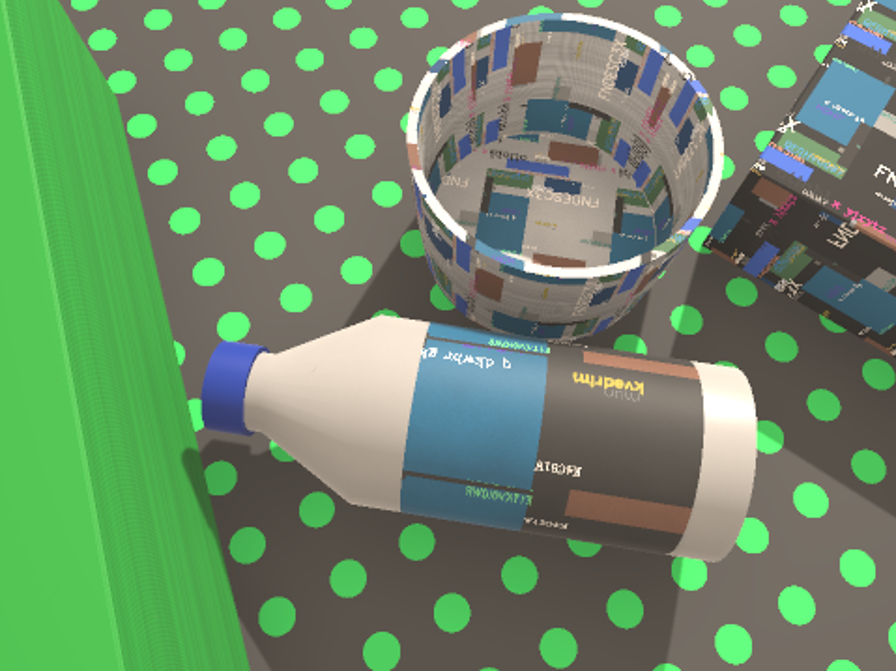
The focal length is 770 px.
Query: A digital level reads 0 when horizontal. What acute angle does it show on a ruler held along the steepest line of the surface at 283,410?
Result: 41°
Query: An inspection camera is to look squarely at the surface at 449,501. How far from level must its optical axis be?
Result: 24°
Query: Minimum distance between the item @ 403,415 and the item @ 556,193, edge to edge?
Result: 1.0 cm
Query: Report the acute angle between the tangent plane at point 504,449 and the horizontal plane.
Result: 25°
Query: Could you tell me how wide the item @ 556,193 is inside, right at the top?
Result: 9.7 cm
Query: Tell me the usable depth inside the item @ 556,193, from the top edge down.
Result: 6.0 cm
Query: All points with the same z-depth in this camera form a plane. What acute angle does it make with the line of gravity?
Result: 68°
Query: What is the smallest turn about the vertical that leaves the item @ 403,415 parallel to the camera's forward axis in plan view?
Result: 82°
